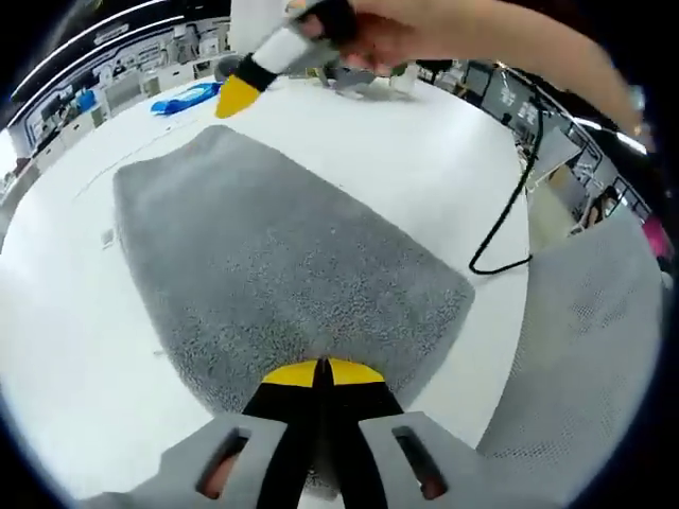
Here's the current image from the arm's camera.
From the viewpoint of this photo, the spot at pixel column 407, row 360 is 13 cm away.
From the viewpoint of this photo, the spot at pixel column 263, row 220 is 18 cm away.
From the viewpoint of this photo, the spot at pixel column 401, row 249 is 18 cm away.
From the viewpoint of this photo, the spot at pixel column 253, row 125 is 29 cm away.
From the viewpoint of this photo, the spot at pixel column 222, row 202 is 18 cm away.
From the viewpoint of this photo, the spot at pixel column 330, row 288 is 15 cm away.
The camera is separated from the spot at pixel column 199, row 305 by 13 cm.
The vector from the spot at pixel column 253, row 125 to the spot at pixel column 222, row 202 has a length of 19 cm.
